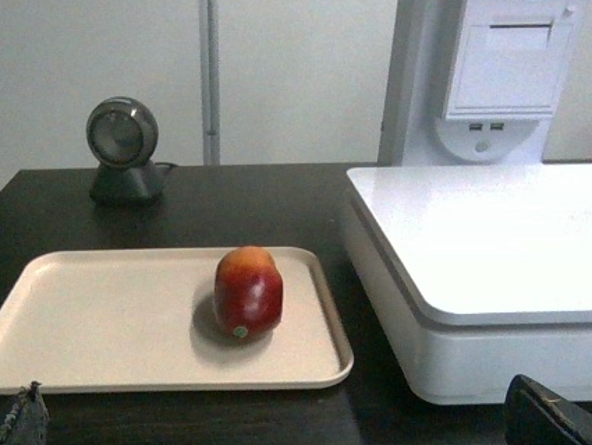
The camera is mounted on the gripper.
### How far left or right of the fingertips is the beige tray at (92, 321)?
left by 12.4 cm

### Tell me how much farther the gripper must advance to line up with the beige tray at (92, 321).
34.7 cm

